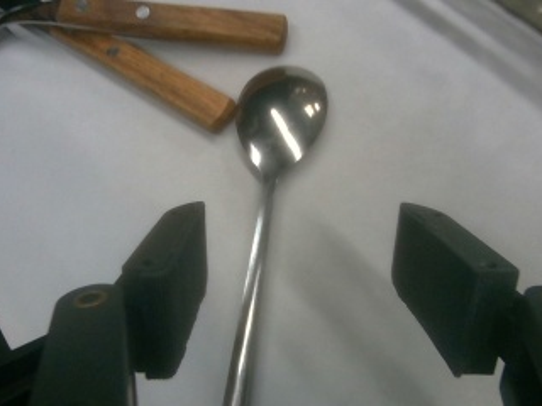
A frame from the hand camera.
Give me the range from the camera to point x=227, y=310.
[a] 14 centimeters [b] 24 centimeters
a
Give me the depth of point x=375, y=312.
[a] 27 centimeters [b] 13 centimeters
b
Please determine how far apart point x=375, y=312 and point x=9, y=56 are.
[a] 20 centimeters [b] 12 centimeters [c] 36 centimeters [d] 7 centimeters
a
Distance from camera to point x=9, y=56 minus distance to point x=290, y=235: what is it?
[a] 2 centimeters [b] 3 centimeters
b
